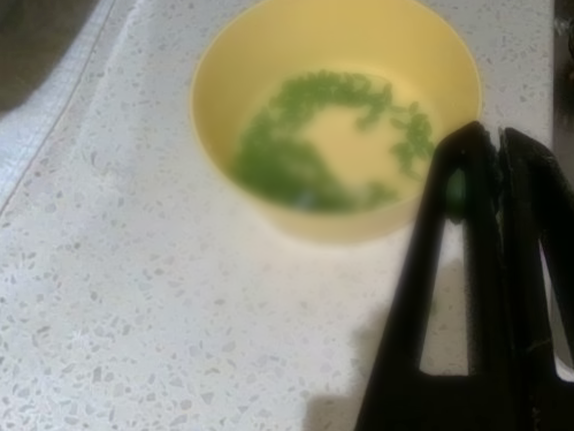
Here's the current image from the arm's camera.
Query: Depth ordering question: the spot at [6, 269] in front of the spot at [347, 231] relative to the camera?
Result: No
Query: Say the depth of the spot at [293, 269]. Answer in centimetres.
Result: 30.5 centimetres, roughly.
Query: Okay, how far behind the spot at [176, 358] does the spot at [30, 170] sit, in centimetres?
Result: The gap is 4.9 centimetres.
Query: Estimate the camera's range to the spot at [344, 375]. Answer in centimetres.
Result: It's about 28.4 centimetres away.
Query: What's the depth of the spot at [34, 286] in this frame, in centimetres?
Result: 31.8 centimetres or so.
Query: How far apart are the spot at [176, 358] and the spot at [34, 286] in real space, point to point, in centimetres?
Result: Looks like 6.7 centimetres.
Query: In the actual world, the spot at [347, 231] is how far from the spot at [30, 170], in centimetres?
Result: Just about 14.8 centimetres.
